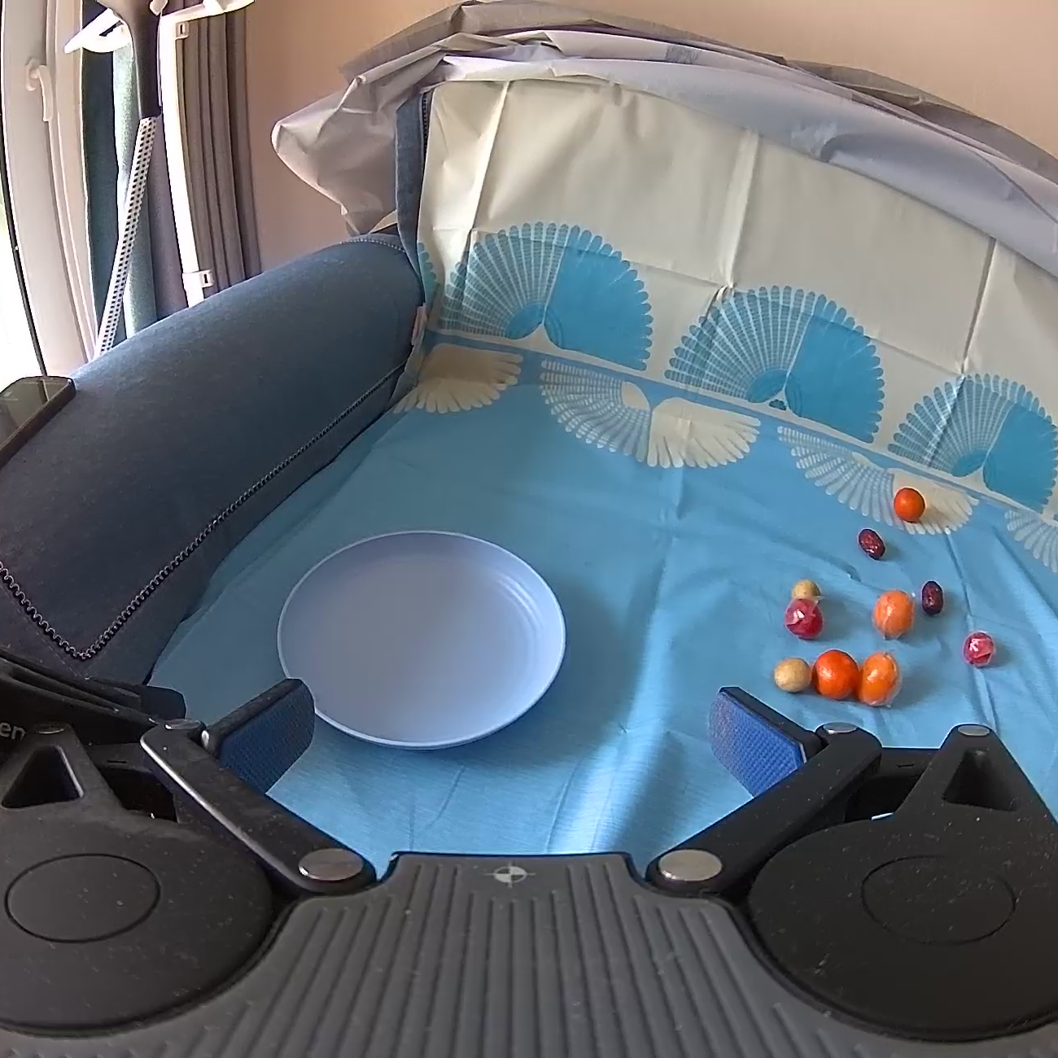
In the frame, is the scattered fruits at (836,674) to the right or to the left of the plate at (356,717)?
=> right
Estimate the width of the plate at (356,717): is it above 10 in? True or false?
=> false
